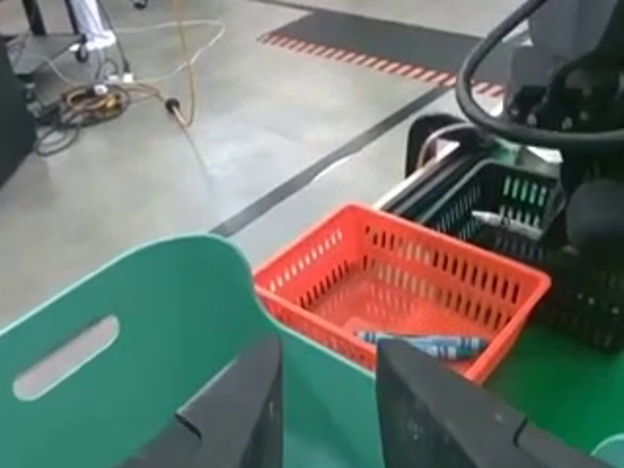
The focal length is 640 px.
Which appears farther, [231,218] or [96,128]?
[96,128]

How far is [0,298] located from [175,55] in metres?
1.923

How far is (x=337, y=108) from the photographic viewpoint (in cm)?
270.6

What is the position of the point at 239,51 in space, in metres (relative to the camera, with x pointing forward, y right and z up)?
(3.339, -0.387, 0.953)

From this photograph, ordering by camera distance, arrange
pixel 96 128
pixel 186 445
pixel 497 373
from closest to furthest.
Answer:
1. pixel 186 445
2. pixel 497 373
3. pixel 96 128

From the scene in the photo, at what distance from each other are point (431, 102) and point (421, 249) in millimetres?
2329

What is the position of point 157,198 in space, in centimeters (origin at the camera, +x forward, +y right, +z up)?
(223.3, -55.3, 12.5)

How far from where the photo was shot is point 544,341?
417mm

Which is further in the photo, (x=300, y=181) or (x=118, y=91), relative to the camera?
(x=118, y=91)

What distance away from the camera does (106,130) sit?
2.714 meters

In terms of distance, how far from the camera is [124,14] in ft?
13.183

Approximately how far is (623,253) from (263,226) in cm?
175.5

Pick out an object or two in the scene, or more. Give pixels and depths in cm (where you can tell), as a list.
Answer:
- teal bin (65, 394): 30.6 cm
- blue crayon (427, 345)
- orange bin (396, 288): 46.0 cm

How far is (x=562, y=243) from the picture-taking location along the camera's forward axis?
0.428 metres

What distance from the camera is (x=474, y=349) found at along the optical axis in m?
0.407

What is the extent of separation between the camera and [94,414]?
32.2cm

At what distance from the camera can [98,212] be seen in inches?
86.14

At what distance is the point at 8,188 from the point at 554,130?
7.834 ft
